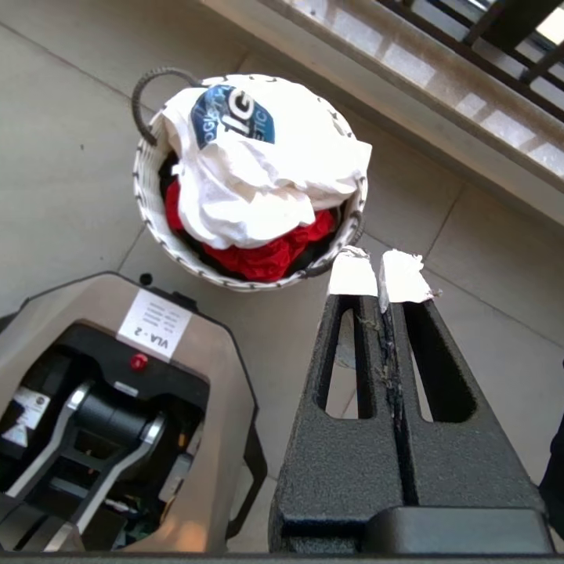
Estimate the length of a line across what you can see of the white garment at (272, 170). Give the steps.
Real size ≈ 27.2 cm
Edge pixels: (257, 77), (283, 234)
Apparent size = sqrt((283 - 257)^2 + (234 - 77)^2) = 159 px
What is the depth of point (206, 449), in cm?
96.1
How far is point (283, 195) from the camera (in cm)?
79.3
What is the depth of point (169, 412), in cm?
102.5
